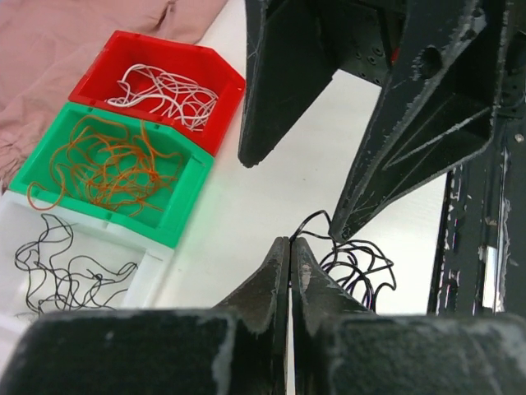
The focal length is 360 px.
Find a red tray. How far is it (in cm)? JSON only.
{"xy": [191, 61], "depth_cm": 46.2}
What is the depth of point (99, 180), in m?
0.447
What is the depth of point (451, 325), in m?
0.033
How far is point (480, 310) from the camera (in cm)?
38.5
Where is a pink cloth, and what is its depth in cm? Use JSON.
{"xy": [25, 62], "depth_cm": 52.0}
